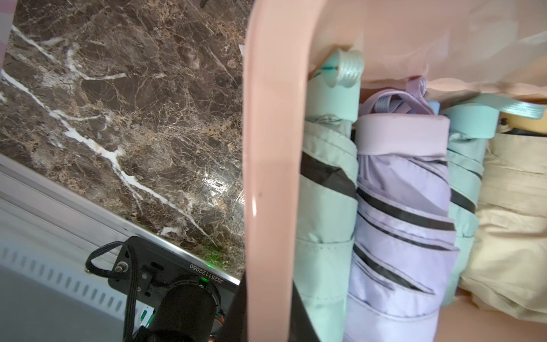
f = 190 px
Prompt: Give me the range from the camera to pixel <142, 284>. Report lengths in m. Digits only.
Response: 0.221

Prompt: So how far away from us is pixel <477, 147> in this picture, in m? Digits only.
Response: 0.156

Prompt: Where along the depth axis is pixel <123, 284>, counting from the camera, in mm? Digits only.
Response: 218

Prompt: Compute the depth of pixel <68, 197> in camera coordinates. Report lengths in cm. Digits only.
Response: 21.7

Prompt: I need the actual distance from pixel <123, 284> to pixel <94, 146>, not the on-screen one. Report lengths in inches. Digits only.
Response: 5.8

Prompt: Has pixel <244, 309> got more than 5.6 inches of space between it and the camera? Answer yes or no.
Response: no

